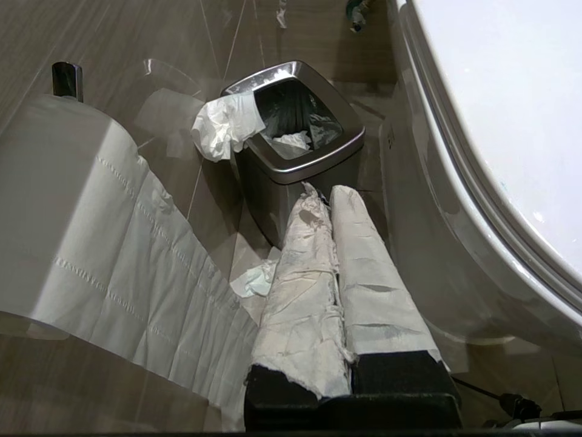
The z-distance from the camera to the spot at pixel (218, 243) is 0.73m.
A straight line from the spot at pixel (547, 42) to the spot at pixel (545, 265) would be 0.27m long.
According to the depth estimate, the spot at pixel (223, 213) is 0.76m from the camera.
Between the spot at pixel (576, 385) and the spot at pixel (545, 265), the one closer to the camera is the spot at pixel (545, 265).
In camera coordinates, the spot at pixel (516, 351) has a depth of 0.70m.
